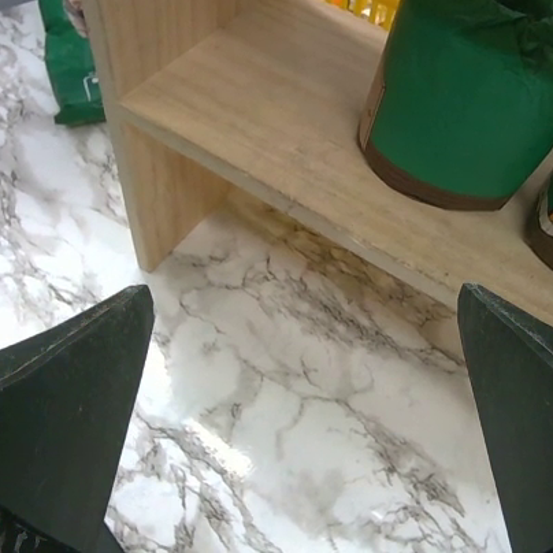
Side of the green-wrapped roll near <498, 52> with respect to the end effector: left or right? Right, no doubt.
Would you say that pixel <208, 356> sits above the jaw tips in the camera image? No.
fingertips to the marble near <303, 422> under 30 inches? yes
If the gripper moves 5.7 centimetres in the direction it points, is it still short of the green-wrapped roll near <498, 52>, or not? yes
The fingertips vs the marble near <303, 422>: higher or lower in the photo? In the photo, the fingertips appear higher than the marble near <303, 422>.
